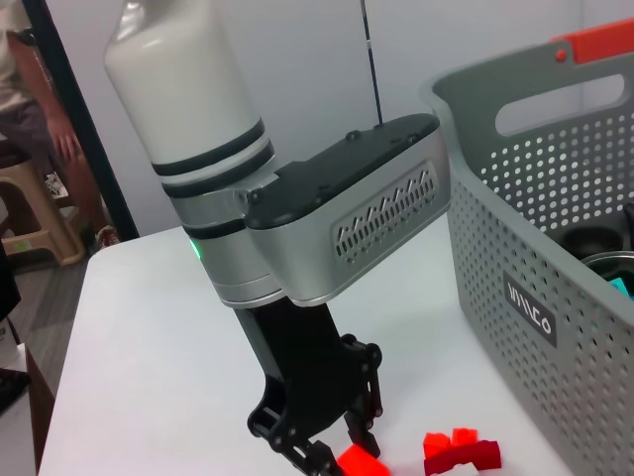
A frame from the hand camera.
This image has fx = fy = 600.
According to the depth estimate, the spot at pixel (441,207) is 30.1 centimetres from the camera.
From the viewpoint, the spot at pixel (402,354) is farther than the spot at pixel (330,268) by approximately 22.6 centimetres.
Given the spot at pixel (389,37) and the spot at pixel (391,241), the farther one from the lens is the spot at pixel (389,37).
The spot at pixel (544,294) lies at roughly 31.7 centimetres from the camera.
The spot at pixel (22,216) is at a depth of 240.8 centimetres.
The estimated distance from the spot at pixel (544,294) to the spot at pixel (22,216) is 247.1 centimetres.
